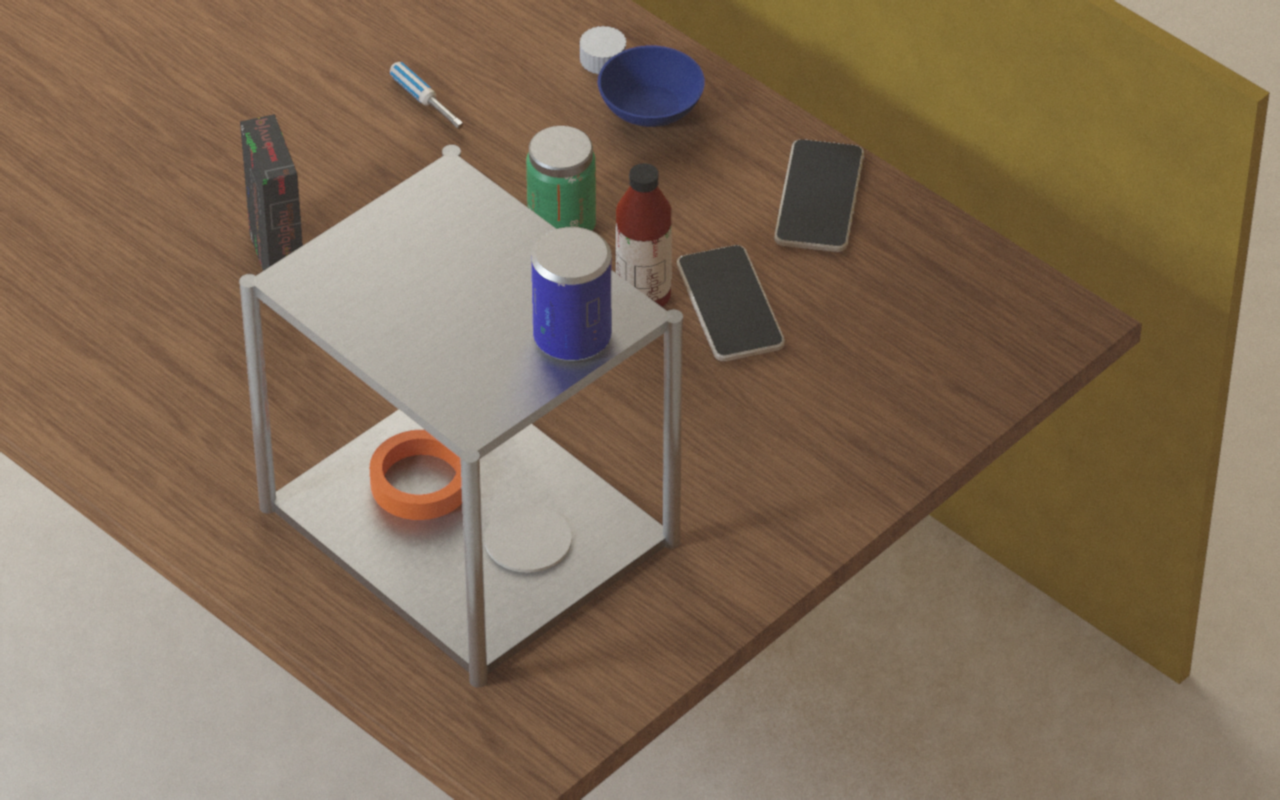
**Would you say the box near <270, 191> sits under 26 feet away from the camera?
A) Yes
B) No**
A

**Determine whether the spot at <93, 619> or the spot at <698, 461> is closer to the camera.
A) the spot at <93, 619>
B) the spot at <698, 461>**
B

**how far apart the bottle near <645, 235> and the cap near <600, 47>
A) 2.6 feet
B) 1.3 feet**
B

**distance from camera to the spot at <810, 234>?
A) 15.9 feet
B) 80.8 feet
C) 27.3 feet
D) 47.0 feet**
A

